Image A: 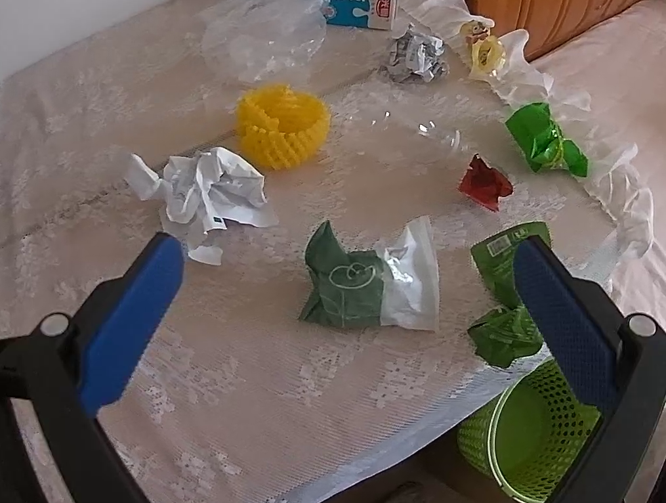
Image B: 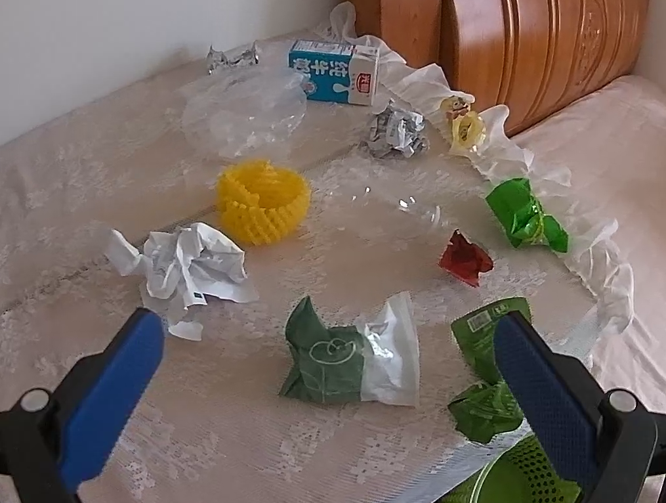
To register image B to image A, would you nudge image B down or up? Up.
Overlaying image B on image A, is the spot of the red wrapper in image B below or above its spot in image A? Below.
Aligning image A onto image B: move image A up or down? Down.
